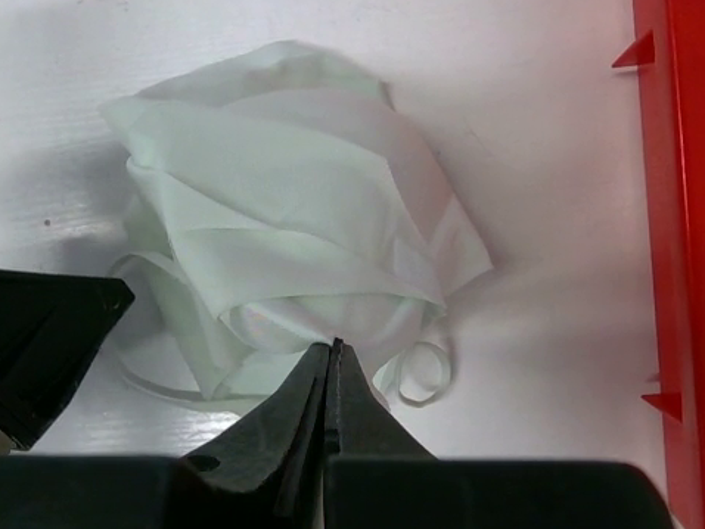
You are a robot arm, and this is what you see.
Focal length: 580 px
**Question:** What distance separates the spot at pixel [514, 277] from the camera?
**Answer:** That's 26.8 centimeters.

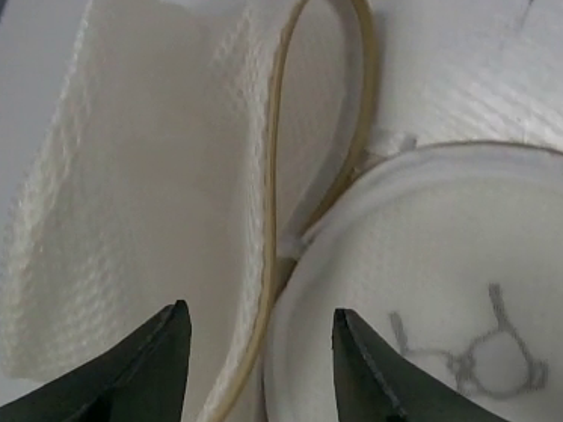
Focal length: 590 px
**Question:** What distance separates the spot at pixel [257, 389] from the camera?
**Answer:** That's 23.4 centimeters.

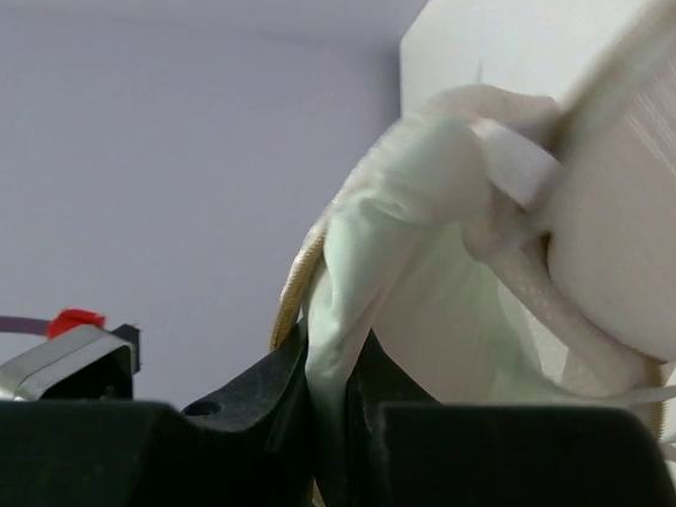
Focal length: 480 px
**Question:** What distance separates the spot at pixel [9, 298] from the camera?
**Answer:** That's 66.1 centimeters.

